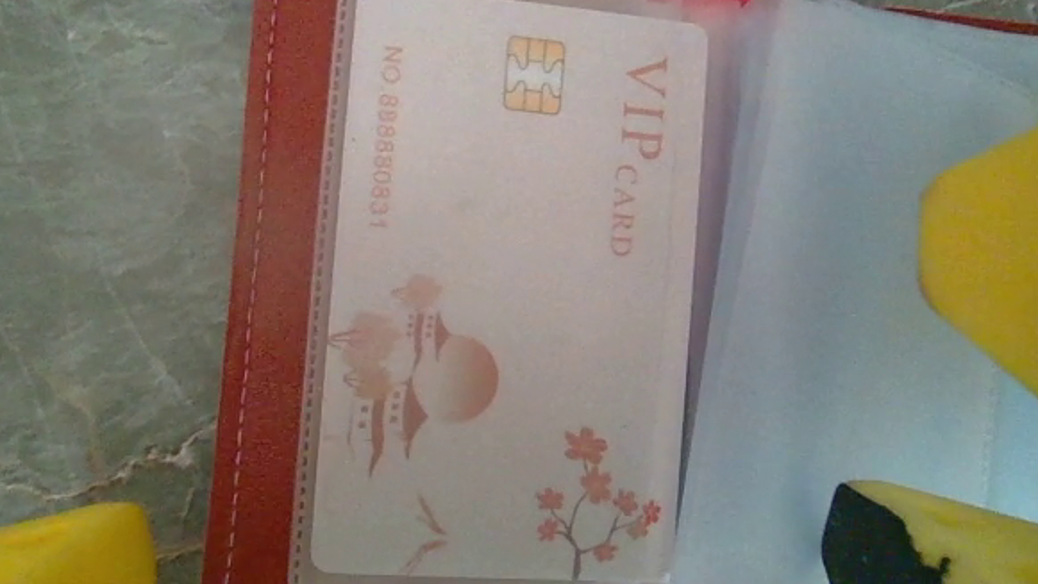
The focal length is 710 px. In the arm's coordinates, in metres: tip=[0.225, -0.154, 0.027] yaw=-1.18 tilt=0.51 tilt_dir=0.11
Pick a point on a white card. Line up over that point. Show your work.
White card: pixel (499, 397)
Spot straight below the gripper: (478, 501)
Offset right in the image ~ 0.003 m
Offset up in the image ~ 0.015 m
Image right, in the arm's axes = (cos(yaw), sin(yaw)) = (cos(-1.18), sin(-1.18)) = (0.381, -0.925)
Image up, in the arm's axes = (-sin(yaw), cos(yaw)) = (0.925, 0.381)
Move = offset right * image right + offset up * image up = 0.003 * (0.381, -0.925) + 0.015 * (0.925, 0.381) = (0.015, 0.003) m
Target = tip + move = (0.225, -0.154) + (0.015, 0.003) = (0.240, -0.151) m
Length of the move = sqrt(0.015**2 + 0.003**2) = 0.015 m
Lined up to begin with (within 0.02 m)? 0.015 < 0.02, so yes
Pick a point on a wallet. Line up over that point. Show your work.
Wallet: pixel (579, 313)
Spot straight below the gripper: (478, 501)
Offset right in the image ~ 0.016 m
Offset up in the image ~ 0.027 m
Image right, in the arm's axes = (cos(yaw), sin(yaw)) = (cos(-1.18), sin(-1.18)) = (0.381, -0.925)
Image up, in the arm's axes = (-sin(yaw), cos(yaw)) = (0.925, 0.381)
Move = offset right * image right + offset up * image up = 0.016 * (0.381, -0.925) + 0.027 * (0.925, 0.381) = (0.031, -0.005) m
Target = tip + move = (0.225, -0.154) + (0.031, -0.005) = (0.256, -0.159) m
Length of the move = sqrt(0.031**2 + (-0.005)**2) = 0.031 m
Lined up to begin with (within 0.02 m)? 0.031 >= 0.02, so no
